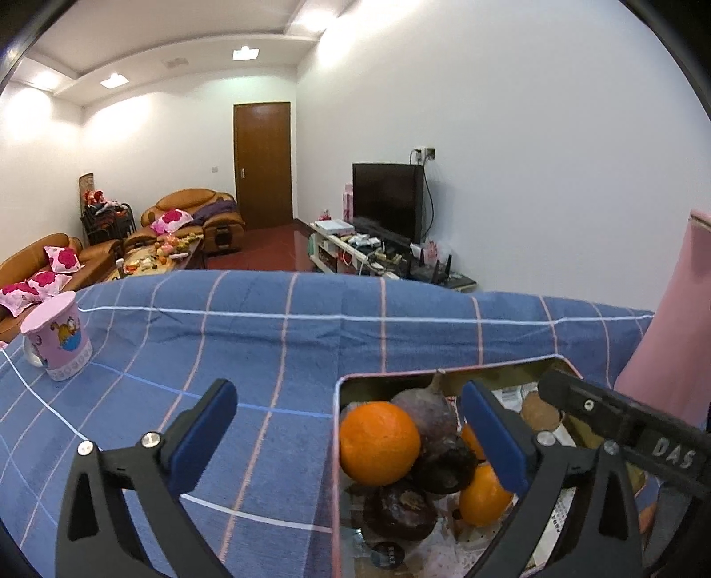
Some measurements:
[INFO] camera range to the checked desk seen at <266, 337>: 9.6 inches.
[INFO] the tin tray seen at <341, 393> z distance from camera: 6.9 inches.
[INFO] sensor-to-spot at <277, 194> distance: 156.6 inches.
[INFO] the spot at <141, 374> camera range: 8.6 inches.
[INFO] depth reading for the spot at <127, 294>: 11.2 inches.
